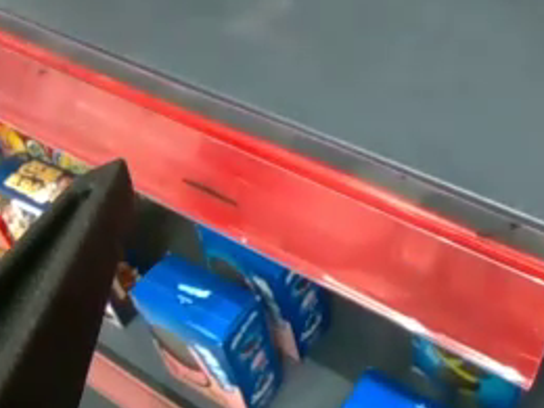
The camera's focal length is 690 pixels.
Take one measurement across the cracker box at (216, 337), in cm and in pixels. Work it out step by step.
True size ≈ 14.7 cm
Edge pixels: (134, 287), (280, 376)
Size in the image = √((280 − 134)² + (376 − 287)²) = 171 px
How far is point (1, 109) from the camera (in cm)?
31.4
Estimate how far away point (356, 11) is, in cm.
27.8
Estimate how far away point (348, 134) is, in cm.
22.9
